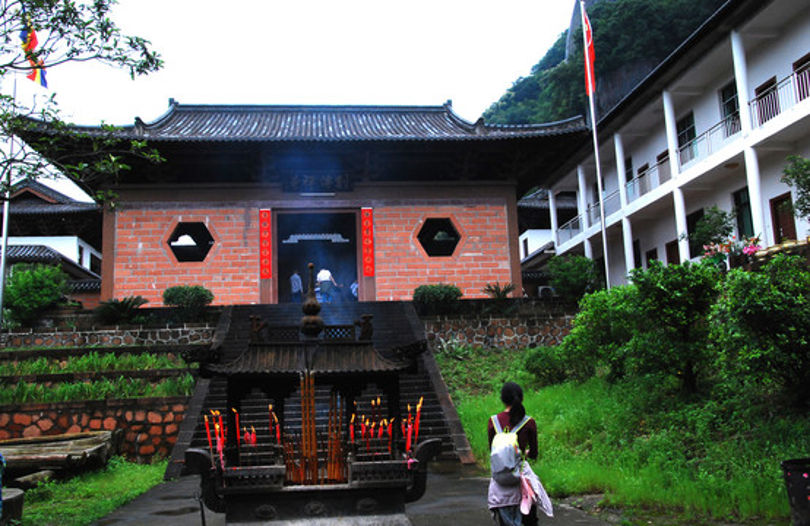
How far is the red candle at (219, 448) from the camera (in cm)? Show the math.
Endpoints: (218, 424), (221, 467)
Real size ≈ 33.9 cm
Apparent size = √((221 − 218)² + (467 − 424)²) = 43 px
Focal length ≈ 690 px
Distance = focal length × real size / apparent size = 690 × 33.9 / 43 = 544.0 cm
